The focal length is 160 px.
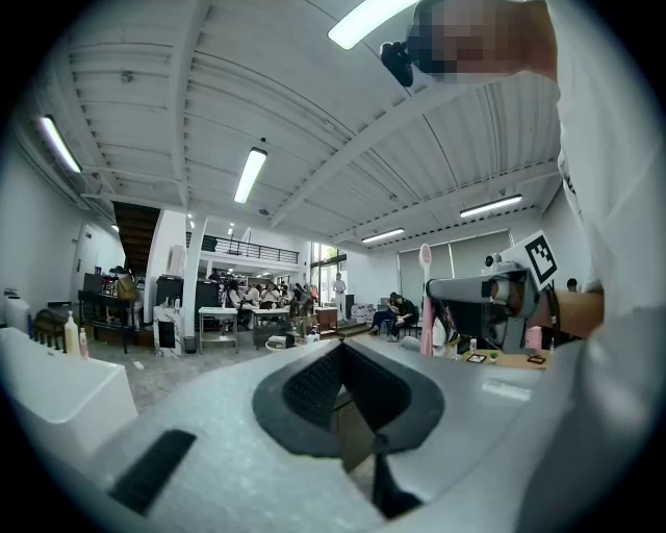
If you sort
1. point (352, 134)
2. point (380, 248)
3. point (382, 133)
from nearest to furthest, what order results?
1. point (382, 133)
2. point (352, 134)
3. point (380, 248)

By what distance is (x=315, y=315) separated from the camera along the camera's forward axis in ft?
12.479

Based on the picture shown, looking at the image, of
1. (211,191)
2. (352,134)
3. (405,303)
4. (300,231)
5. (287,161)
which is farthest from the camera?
(300,231)

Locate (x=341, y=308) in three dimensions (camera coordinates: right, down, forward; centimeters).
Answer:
(20.3, 149.2, 526.5)

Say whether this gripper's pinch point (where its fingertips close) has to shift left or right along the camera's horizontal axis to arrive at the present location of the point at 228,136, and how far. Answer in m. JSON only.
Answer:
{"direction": "left", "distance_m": 1.292}

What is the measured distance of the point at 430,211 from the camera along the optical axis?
10.345 feet

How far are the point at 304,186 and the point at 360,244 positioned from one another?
3.426m

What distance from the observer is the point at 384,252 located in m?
5.326

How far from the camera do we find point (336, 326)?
435.6 centimetres

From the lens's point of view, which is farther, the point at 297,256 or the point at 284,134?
the point at 297,256

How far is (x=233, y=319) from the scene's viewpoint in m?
2.689

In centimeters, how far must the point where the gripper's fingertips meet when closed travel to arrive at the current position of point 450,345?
170.3

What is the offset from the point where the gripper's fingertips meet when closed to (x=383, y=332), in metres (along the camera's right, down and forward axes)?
(1.353, 1.881, 4.088)

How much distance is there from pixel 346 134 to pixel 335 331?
13.982 feet

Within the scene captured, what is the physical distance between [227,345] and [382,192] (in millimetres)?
4340

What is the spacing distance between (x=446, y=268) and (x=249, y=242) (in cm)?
743.3

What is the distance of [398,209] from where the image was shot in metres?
3.155

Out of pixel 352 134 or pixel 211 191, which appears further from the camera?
pixel 211 191

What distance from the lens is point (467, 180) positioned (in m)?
1.983

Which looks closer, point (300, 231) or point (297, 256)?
point (300, 231)

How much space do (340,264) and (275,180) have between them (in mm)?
3751

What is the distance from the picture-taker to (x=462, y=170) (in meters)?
1.794

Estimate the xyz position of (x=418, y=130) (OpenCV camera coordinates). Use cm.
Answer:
(94.5, -153.8, 133.9)

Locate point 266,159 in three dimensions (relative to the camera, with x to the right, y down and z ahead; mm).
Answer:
(-945, -1448, 1816)

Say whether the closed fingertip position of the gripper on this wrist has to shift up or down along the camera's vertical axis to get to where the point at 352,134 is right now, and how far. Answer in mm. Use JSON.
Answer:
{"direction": "up", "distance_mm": 1561}

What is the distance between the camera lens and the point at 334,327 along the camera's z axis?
4322 millimetres

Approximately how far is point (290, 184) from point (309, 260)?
3366 mm
